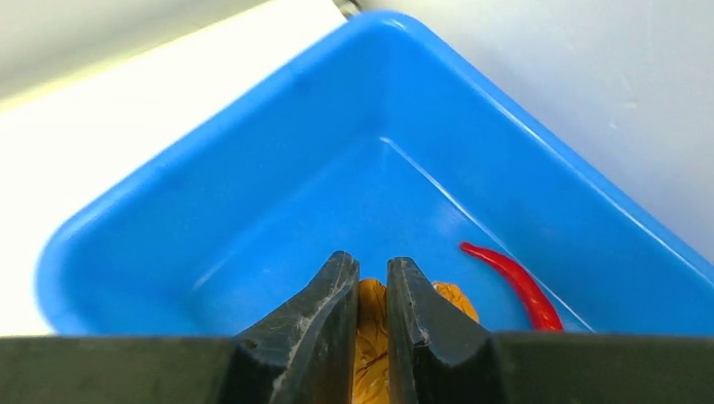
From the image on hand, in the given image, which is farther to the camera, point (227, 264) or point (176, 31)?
point (176, 31)

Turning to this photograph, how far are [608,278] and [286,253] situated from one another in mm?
260

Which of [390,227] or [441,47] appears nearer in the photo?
[441,47]

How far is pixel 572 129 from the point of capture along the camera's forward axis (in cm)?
35.8

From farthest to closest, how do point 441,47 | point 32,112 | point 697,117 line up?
point 32,112 → point 441,47 → point 697,117

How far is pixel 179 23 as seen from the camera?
0.484m

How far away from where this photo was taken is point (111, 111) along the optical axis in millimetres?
447

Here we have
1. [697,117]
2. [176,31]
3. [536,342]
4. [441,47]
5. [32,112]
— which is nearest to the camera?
[536,342]

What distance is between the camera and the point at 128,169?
1.389 feet

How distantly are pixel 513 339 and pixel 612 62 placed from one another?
0.336 m

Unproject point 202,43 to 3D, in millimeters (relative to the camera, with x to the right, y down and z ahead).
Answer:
(-163, -168, 482)

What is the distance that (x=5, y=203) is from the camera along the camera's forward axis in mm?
408

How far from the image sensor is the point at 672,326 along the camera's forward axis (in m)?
0.297

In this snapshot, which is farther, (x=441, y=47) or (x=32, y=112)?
(x=32, y=112)

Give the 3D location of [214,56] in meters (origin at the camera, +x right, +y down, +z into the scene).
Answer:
(-0.149, -0.153, 0.476)

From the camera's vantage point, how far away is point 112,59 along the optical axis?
47.1cm

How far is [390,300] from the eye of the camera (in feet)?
0.381

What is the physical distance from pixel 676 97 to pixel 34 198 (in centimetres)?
51.8

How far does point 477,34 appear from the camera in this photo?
405mm

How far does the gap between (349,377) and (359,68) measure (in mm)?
277

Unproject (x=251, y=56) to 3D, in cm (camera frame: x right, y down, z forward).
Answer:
(-11.1, -15.4, 47.8)

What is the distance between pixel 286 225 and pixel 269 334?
0.323 metres

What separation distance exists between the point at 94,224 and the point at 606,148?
362 mm
